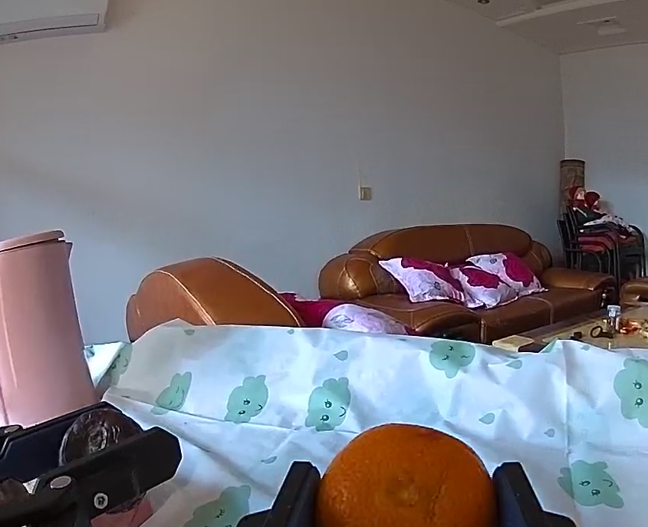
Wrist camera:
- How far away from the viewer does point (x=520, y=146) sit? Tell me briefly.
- 3.96 meters.
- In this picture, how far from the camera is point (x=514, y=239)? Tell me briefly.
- 3.49 meters or so.
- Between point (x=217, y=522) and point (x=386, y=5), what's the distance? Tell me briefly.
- roughly 3.64 meters
